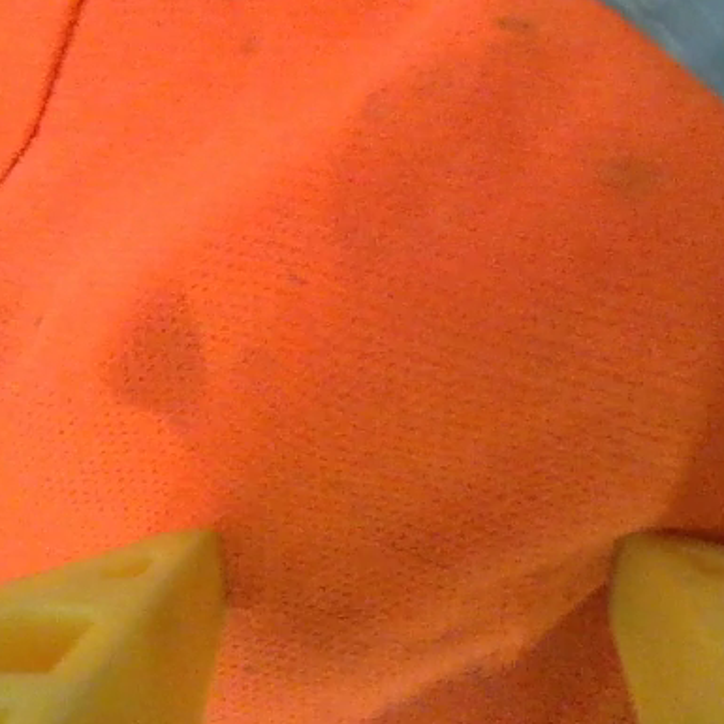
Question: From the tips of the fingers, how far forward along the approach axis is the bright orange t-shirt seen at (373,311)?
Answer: Approx. 1.0 centimeters.

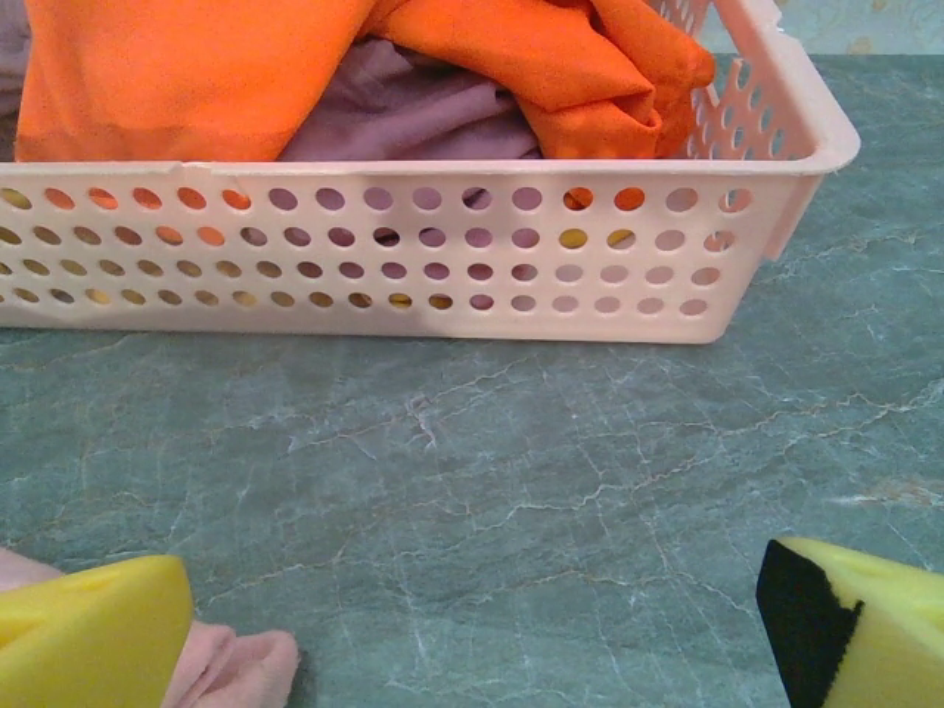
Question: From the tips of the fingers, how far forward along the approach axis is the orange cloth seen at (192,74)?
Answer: Approx. 12.6 centimeters.

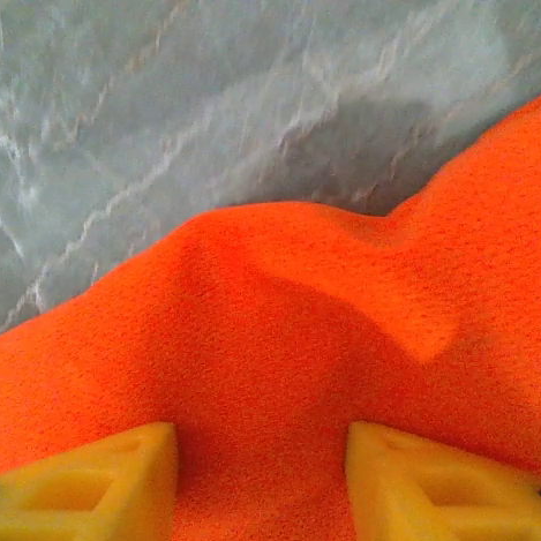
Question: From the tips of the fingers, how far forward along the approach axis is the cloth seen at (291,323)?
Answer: Approx. 0.5 centimeters.

